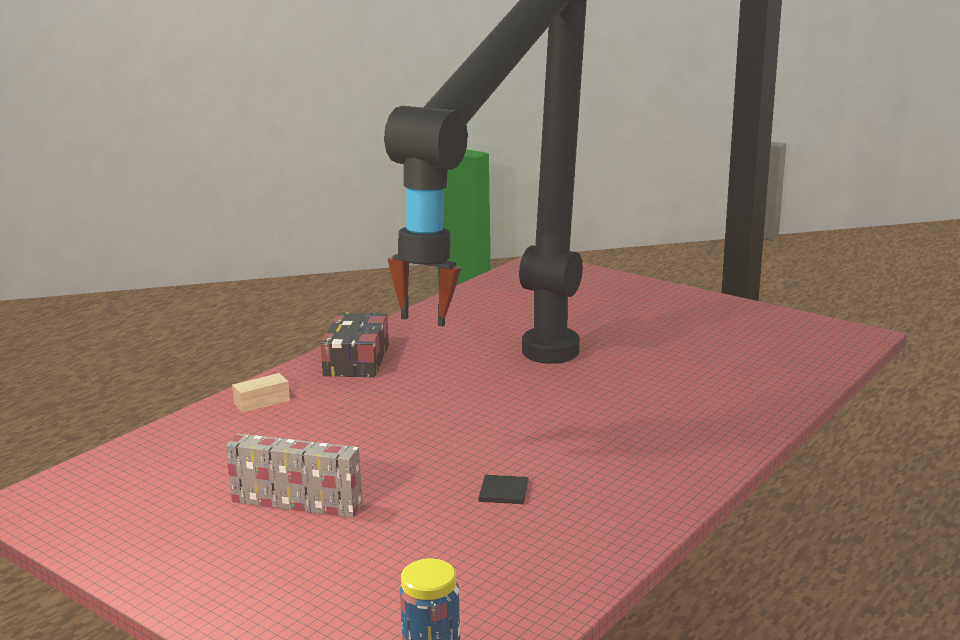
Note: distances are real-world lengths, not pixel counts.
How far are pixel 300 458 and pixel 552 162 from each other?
28.57 inches

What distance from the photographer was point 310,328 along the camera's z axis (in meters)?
3.889

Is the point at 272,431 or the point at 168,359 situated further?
the point at 168,359

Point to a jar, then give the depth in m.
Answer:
(429, 601), 1.191 m

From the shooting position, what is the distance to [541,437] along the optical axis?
5.912 ft

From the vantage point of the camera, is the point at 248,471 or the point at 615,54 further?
the point at 615,54

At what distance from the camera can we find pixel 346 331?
2059 mm

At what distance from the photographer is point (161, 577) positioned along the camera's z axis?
1462 millimetres

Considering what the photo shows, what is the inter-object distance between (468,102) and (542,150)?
379 mm

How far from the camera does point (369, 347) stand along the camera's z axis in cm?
200.7

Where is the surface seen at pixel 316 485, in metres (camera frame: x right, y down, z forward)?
(-0.230, 0.233, 1.583)

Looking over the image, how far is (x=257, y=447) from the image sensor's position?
62.60 inches

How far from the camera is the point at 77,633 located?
2342 millimetres

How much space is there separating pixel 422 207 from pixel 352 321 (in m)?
0.548

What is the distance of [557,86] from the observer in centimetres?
194.1

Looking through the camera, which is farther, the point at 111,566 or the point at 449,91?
the point at 449,91

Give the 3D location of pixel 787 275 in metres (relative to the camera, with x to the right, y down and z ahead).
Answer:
(1.176, -0.170, 4.299)

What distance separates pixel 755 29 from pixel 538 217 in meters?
1.761

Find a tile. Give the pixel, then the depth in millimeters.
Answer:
[503, 489], 1637 millimeters
